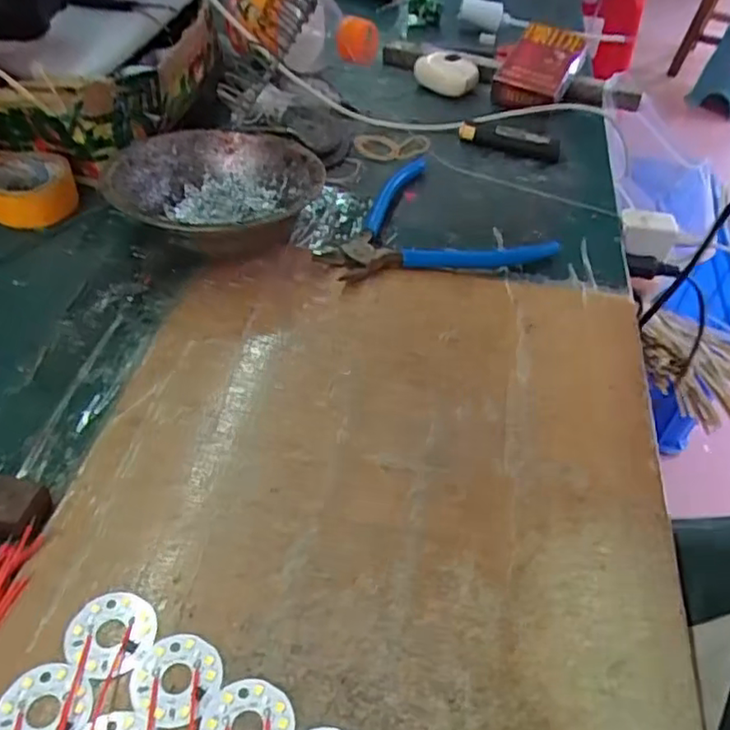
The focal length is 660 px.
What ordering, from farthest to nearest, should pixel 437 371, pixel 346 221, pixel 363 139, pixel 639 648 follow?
pixel 363 139 → pixel 346 221 → pixel 437 371 → pixel 639 648

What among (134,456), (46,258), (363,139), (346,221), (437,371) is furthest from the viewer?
(363,139)

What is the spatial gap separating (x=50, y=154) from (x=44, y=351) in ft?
0.538

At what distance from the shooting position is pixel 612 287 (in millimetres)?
409

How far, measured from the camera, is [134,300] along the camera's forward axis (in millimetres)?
374

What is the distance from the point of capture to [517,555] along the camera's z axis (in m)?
0.272

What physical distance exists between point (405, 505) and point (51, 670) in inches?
5.78

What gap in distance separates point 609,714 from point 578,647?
25 mm

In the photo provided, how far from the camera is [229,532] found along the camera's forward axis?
0.271 metres

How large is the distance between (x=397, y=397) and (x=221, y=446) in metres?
0.089

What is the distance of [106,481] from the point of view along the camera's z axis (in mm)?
285

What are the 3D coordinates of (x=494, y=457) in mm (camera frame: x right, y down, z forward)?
(61, 44, 308)

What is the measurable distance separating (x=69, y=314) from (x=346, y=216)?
18.4 cm

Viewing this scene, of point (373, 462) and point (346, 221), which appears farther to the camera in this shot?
point (346, 221)

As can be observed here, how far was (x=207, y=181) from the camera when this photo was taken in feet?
1.452

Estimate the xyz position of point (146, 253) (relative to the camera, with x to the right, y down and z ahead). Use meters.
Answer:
(-0.133, -0.068, 0.405)

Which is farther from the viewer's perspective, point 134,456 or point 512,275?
point 512,275

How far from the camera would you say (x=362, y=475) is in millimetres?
296

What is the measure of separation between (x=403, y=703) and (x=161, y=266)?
0.279 meters

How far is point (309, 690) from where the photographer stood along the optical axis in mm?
230

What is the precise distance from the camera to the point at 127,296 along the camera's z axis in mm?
376

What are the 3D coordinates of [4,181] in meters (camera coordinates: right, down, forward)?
(-0.232, -0.118, 0.431)

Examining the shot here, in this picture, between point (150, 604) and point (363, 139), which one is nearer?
point (150, 604)
